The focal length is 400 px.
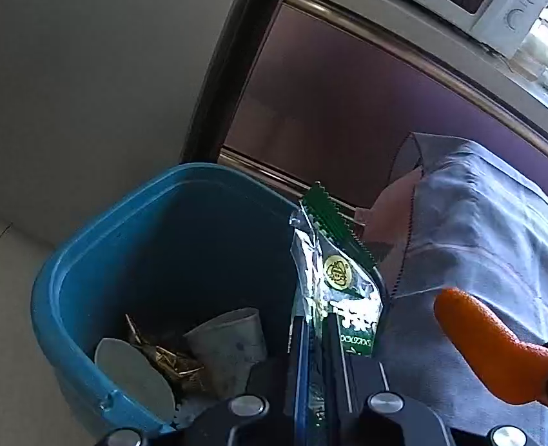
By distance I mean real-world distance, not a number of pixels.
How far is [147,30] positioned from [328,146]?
355mm

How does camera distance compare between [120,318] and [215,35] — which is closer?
[120,318]

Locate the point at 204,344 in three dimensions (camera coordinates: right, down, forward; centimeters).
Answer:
(-6.2, 10.4, 32.9)

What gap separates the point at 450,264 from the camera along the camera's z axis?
23.9cm

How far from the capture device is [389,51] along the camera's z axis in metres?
0.549

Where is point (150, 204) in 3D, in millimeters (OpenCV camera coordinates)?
(-82, -12, 255)

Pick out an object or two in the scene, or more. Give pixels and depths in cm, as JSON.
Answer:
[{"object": "paper cup", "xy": [226, 341], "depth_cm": 32.3}, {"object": "green snack wrapper", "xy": [340, 286], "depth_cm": 13.3}, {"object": "blue bin", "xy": [152, 273], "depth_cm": 31.0}]

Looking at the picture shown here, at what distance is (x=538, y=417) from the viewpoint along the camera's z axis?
164 millimetres

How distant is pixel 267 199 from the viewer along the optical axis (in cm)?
29.3

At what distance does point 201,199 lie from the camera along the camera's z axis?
296 mm

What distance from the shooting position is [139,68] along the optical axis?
21.52 inches

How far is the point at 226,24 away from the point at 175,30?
76mm

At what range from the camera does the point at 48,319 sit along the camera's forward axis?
165mm

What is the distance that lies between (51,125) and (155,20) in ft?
0.974

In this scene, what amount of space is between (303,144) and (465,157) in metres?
0.338

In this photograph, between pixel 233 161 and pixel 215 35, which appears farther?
pixel 233 161

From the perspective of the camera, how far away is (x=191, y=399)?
0.984 ft

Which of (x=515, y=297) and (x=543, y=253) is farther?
(x=543, y=253)
